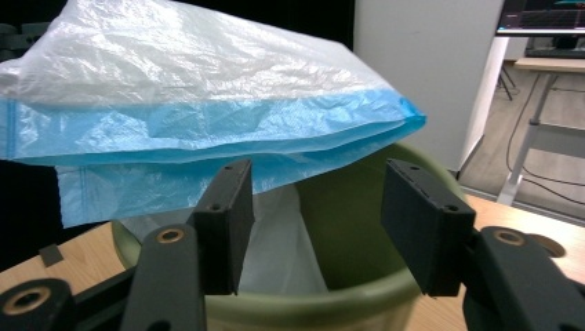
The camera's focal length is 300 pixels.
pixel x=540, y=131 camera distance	60.8 in
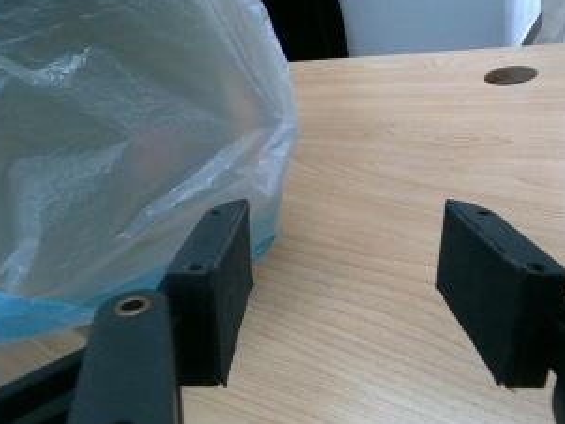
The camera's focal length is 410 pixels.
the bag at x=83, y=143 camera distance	6.9 in
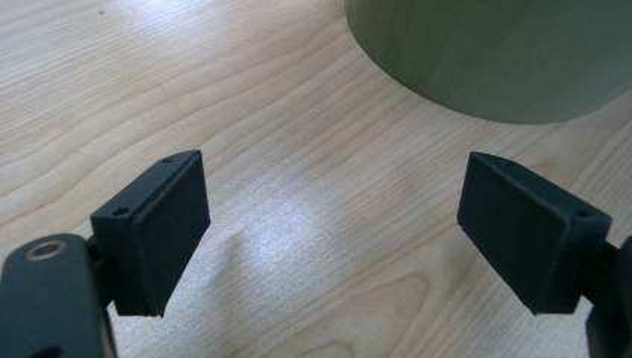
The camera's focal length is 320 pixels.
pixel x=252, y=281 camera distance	4.5 in
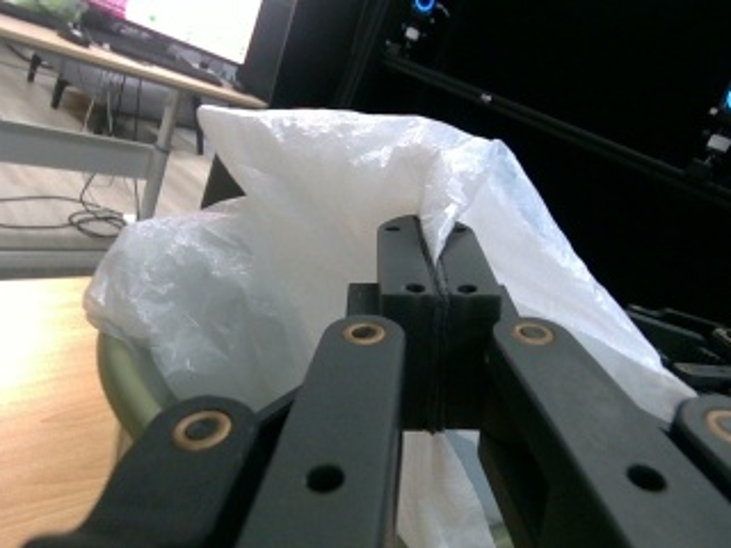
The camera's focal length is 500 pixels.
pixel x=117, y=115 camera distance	122.6 in
